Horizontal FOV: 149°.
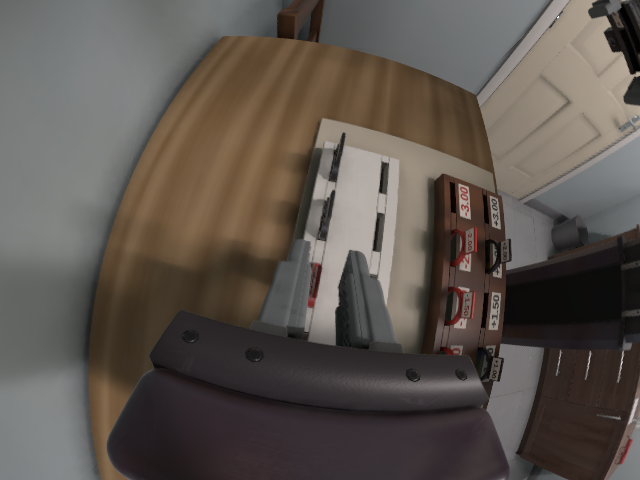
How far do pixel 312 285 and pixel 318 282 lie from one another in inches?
0.64

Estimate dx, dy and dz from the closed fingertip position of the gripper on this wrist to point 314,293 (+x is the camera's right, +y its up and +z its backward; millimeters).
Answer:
(-7, -22, -15)

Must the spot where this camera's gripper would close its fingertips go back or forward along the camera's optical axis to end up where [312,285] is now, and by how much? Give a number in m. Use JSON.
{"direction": "forward", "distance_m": 0.032}

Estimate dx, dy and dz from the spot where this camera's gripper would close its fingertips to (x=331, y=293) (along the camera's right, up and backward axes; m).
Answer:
(0.007, -0.031, -0.056)

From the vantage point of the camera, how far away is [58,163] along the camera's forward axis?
12.9 centimetres

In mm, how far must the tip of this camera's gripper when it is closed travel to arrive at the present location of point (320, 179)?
110

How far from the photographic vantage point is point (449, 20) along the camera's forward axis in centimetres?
48.4

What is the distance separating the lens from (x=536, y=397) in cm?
97.1

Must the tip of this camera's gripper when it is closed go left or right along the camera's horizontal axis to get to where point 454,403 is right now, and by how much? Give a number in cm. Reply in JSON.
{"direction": "right", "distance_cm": 3.3}

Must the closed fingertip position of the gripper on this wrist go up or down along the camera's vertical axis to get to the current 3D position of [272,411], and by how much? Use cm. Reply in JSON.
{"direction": "down", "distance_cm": 2.1}

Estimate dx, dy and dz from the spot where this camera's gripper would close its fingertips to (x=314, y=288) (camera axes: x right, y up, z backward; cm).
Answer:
(-0.7, -1.8, -1.6)

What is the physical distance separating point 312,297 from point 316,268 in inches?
0.88

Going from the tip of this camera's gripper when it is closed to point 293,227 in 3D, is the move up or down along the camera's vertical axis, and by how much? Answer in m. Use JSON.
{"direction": "up", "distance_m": 0.028}

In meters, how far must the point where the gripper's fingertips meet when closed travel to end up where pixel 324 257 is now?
0.063

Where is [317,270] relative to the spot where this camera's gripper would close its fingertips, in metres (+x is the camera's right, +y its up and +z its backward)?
(-0.005, -0.006, -0.020)

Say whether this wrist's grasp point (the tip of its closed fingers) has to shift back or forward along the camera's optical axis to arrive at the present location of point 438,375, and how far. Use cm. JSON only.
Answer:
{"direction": "back", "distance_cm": 9.4}

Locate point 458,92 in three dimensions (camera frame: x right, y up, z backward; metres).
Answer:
(0.254, 0.270, -0.345)

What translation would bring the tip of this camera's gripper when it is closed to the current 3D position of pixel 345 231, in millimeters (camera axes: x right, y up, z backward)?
(20, 23, -71)

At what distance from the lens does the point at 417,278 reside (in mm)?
240
